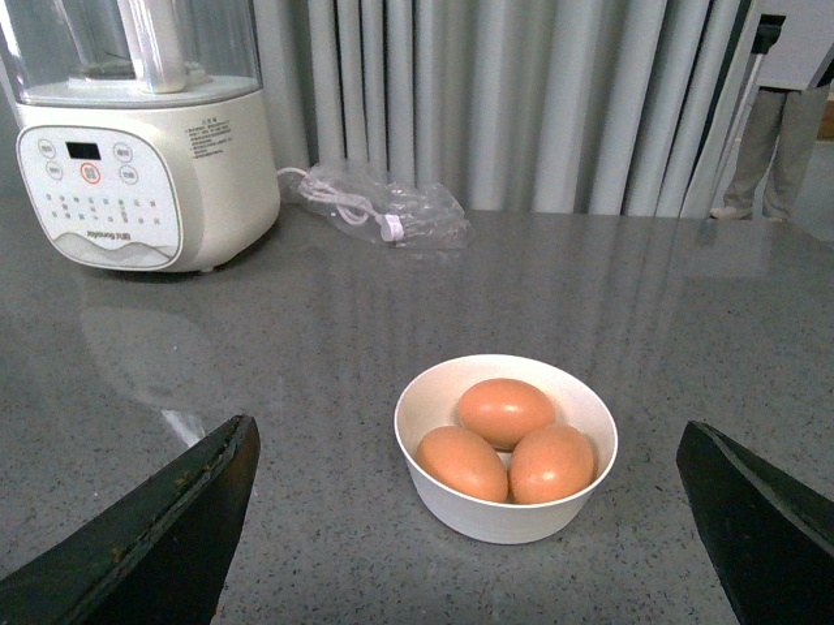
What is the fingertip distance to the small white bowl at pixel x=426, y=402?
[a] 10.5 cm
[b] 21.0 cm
[b] 21.0 cm

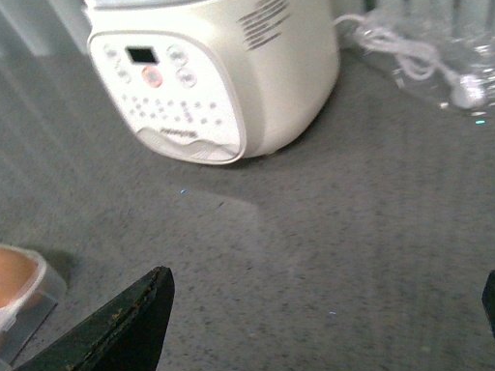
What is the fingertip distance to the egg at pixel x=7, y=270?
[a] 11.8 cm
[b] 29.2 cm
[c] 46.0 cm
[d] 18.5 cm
[b] 29.2 cm

